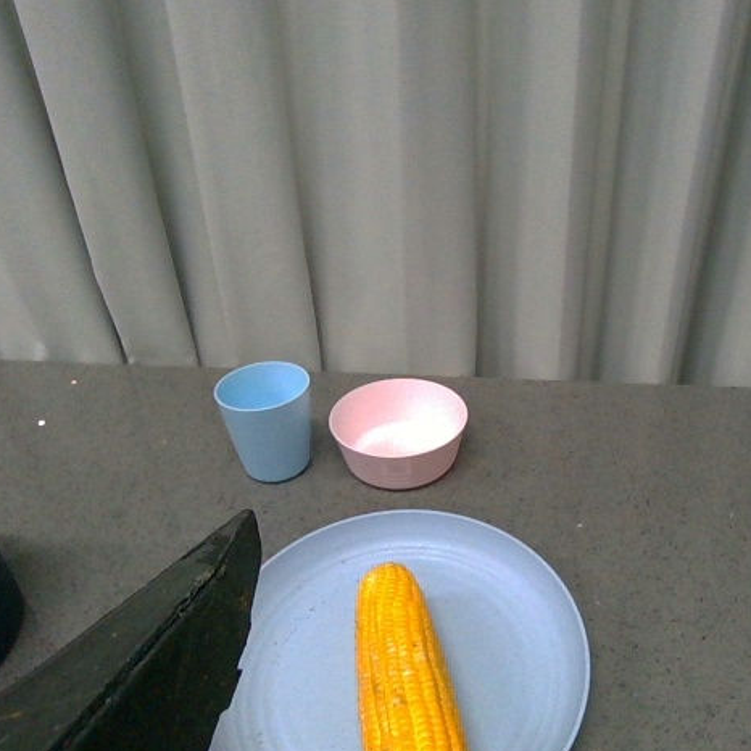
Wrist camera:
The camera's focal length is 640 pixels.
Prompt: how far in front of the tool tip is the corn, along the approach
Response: 0.128m

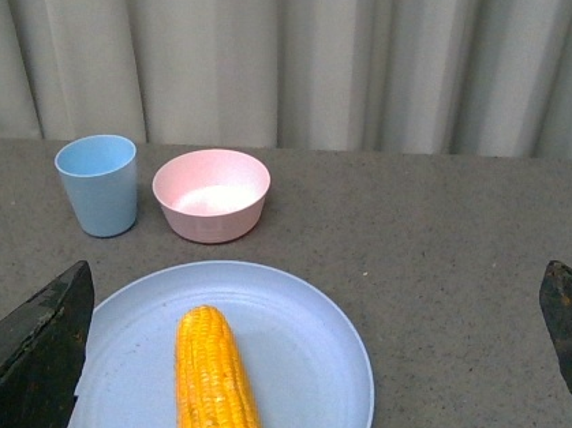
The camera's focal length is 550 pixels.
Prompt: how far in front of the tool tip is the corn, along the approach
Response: 0.121m

